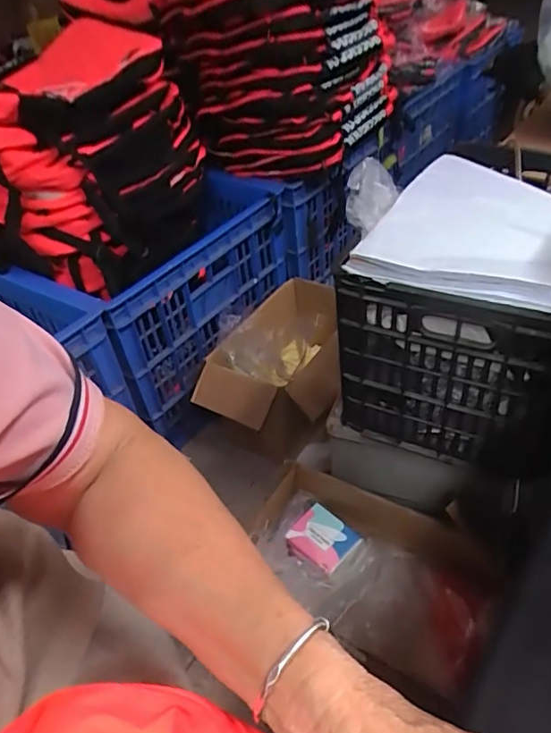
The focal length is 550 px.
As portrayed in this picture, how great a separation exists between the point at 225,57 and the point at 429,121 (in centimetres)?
79.8

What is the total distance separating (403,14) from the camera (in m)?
1.759

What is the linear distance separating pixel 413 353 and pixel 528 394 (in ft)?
0.488

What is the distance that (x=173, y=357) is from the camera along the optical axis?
1308mm

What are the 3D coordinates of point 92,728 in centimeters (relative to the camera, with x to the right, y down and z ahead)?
(-9.2, 18.3, 26.4)

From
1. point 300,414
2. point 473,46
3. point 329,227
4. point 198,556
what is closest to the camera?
point 198,556

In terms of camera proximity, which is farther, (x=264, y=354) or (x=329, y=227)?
(x=329, y=227)

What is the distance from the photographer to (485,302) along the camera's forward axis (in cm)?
62.0

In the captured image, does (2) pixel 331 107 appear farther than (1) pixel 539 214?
Yes

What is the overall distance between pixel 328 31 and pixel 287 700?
134.7cm

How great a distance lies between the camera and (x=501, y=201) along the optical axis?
2.649 ft

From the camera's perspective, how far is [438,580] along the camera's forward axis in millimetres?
804

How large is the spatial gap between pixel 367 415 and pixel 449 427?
0.129 metres

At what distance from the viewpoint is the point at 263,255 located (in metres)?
1.467

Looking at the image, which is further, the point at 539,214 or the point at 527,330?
the point at 539,214

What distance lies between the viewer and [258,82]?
1.306m

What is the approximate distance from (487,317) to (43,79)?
1.149 m

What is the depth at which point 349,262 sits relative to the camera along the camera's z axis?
2.267 feet

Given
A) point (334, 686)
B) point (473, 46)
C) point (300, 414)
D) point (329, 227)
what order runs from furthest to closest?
point (473, 46), point (329, 227), point (300, 414), point (334, 686)

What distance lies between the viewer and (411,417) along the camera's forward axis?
0.781m

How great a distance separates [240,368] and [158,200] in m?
0.420

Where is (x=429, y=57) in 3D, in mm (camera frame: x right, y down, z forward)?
(494, -975, 1812)

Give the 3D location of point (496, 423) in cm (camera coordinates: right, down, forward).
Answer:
(29.1, 7.5, 69.9)
